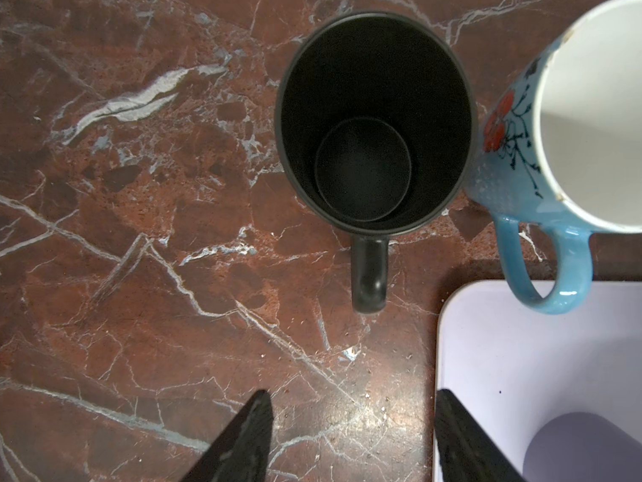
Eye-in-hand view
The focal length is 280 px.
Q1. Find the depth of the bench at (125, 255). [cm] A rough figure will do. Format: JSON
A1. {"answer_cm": 22}

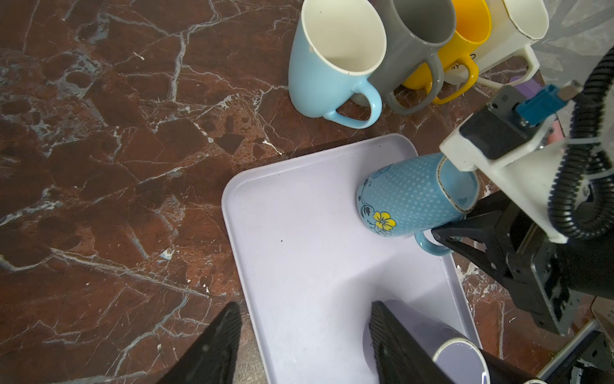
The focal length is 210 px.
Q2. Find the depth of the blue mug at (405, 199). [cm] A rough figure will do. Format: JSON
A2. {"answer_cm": 21}

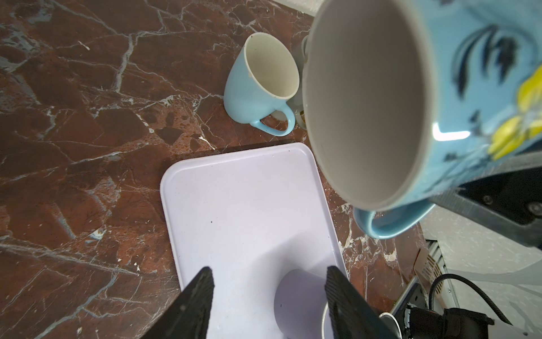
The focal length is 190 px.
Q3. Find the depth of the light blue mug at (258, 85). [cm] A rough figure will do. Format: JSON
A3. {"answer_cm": 22}

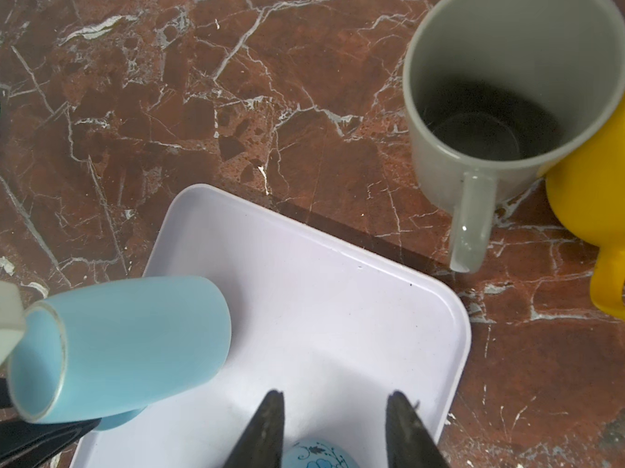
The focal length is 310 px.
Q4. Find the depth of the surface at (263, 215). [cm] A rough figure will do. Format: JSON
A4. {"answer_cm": 27}

